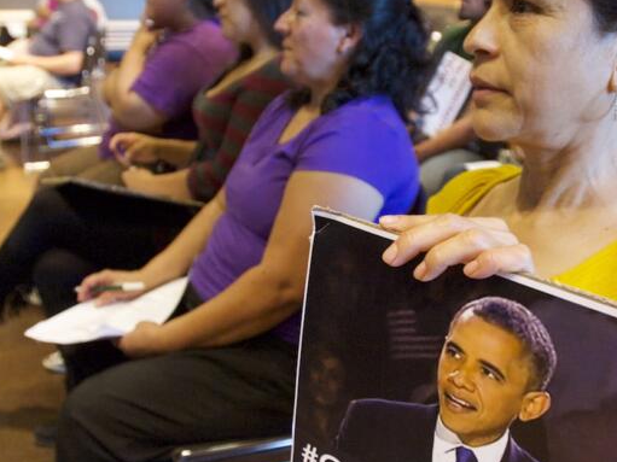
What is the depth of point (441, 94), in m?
2.797
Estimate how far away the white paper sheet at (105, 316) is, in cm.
146.2
